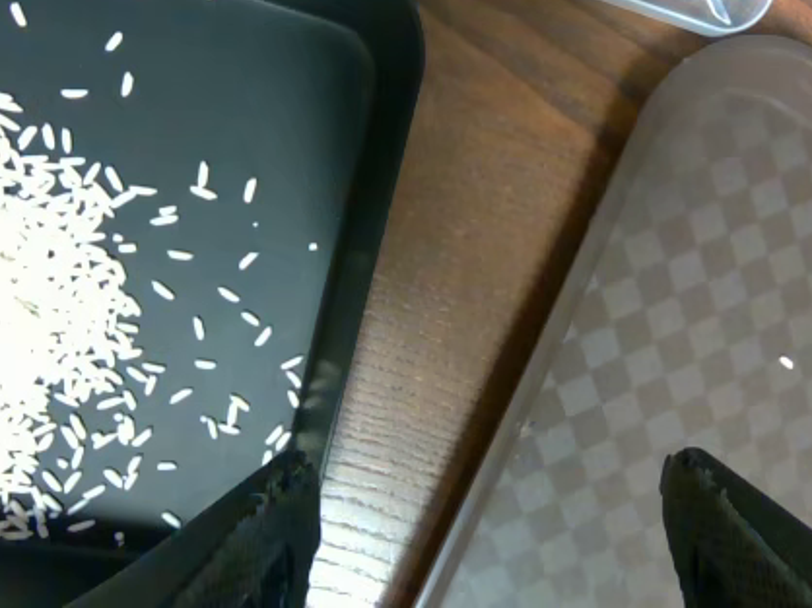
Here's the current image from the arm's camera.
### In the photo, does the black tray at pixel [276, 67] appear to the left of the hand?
Yes

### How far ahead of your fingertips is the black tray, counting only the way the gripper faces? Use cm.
11 cm

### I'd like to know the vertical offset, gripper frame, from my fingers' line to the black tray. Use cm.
Up 4 cm

